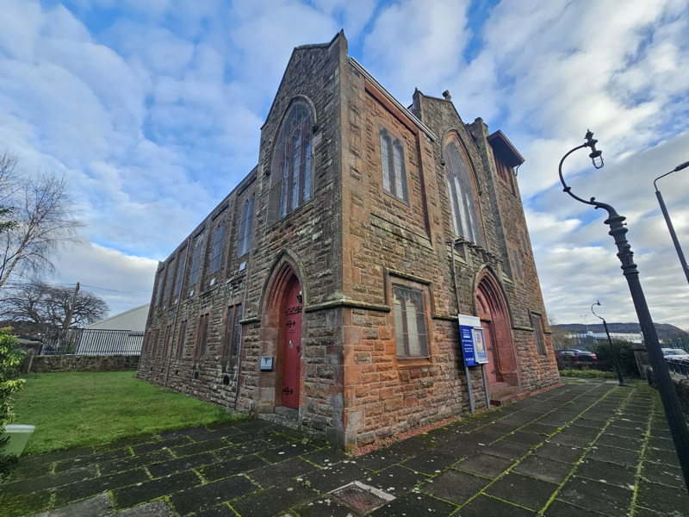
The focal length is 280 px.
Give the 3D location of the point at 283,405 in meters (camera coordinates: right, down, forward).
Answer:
(-1.52, 3.67, 7.09)

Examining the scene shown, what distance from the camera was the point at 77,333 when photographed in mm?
21312

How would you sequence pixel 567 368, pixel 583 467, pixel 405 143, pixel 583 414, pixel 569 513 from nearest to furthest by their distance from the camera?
pixel 569 513 → pixel 583 467 → pixel 583 414 → pixel 405 143 → pixel 567 368

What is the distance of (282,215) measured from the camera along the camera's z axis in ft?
27.7

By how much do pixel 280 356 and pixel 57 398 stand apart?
7433 mm

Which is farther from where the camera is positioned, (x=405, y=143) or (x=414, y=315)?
(x=405, y=143)

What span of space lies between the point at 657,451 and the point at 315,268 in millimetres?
6353

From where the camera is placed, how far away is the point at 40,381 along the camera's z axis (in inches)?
500

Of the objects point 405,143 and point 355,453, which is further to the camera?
point 405,143

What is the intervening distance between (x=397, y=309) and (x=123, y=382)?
607 inches

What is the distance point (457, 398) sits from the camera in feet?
24.3

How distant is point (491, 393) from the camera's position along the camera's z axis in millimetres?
8828

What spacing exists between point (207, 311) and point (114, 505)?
9804 mm

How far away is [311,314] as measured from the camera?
5980 mm

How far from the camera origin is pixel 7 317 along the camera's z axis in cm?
2984

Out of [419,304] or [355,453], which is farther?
[419,304]

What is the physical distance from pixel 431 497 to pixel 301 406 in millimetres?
3150

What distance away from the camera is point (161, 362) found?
15.9 m

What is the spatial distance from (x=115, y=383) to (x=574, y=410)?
707 inches

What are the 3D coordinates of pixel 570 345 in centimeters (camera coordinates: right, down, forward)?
(3116, 1193, 3909)

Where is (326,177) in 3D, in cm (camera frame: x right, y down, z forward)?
(-41, -190, 664)

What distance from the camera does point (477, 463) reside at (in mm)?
4043

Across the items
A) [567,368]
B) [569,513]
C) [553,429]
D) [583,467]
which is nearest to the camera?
[569,513]
